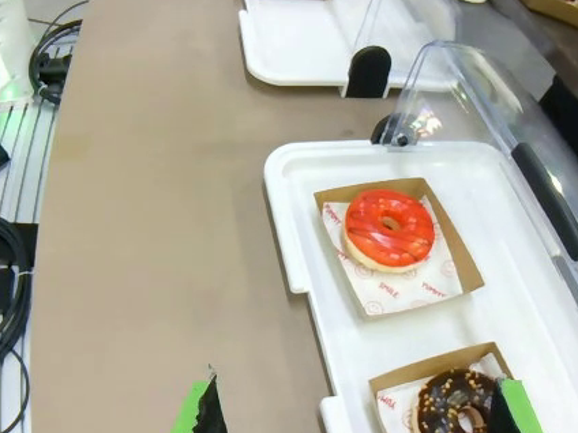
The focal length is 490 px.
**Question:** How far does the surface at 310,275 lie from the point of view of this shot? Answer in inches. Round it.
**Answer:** 18 inches

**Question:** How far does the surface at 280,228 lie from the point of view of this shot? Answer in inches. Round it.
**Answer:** 18 inches

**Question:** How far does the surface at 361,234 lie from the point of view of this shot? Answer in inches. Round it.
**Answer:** 18 inches

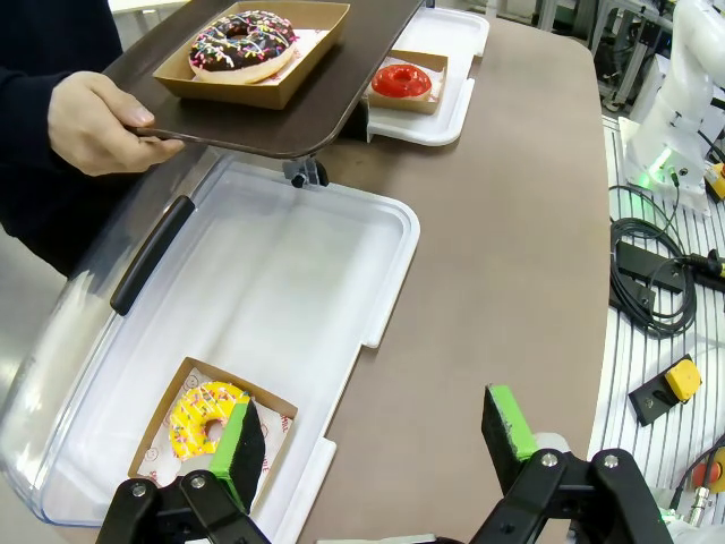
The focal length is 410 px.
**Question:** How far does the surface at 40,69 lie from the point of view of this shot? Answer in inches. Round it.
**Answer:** 13 inches

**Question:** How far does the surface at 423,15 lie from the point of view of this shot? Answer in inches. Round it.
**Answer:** 29 inches

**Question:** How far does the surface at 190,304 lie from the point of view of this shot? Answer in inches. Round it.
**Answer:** 18 inches

